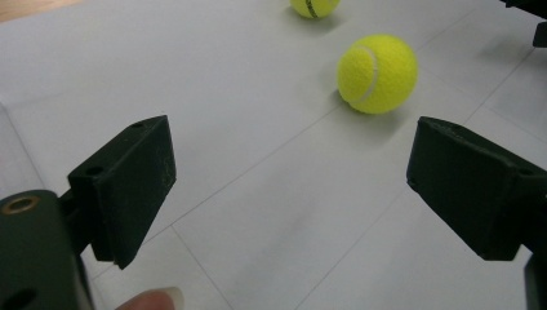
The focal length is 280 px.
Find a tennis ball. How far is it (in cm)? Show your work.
Location: (378, 62)
Opposite edges: (337, 74), (417, 74)
Apparent span = 417 - 337 = 80 px
Actual span ~ 6.3 cm
Distance from the camera = focal length * actual span / apparent span = 280 * 6.3 / 80 = 22.1 cm
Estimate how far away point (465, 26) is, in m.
0.374
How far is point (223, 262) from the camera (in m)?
0.177
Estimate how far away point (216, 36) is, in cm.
30.8
